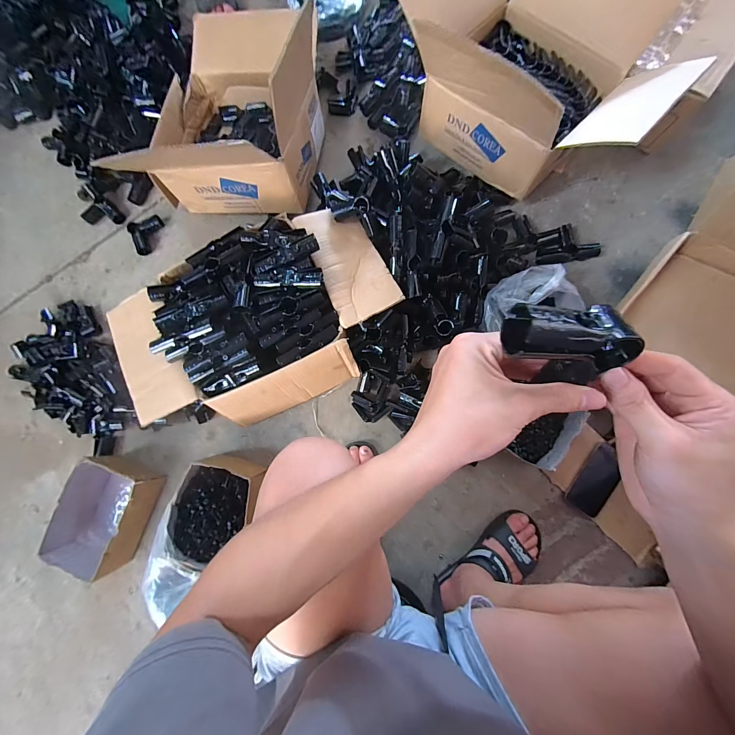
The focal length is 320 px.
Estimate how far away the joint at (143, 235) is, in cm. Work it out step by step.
Opposite edges: (132, 221), (147, 255)
Real size ≈ 9.6 cm
Apparent size = √((147 - 132)² + (255 - 221)²) = 37 px
Distance = focal length · real size / apparent size = 320 · 9.6 / 37 = 83.0 cm
